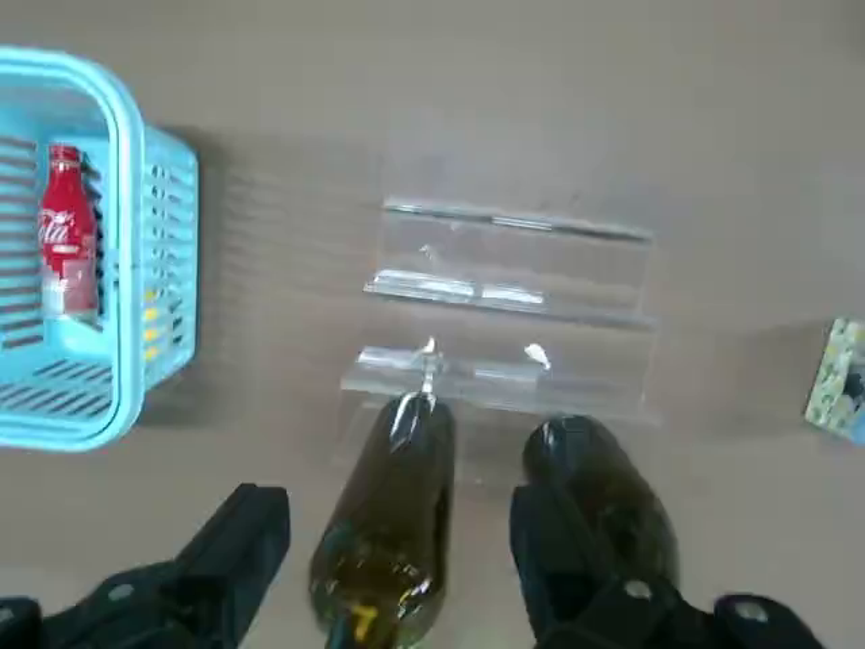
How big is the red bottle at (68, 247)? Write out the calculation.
Physical span ≈ 18.1 cm
Opposite edges: (68, 146), (68, 315)
Apparent span = 315 - 146 = 169 px
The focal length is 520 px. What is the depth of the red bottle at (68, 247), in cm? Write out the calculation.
Distance from the camera = focal length × physical span / apparent span = 520 × 18.1 / 169 = 55.7 cm
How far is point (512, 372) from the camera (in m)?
0.606
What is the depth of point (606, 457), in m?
0.377
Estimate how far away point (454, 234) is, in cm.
58.1
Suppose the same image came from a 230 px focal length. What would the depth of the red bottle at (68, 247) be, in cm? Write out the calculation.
Distance from the camera = focal length × physical span / apparent span = 230 × 18.1 / 169 = 24.6 cm
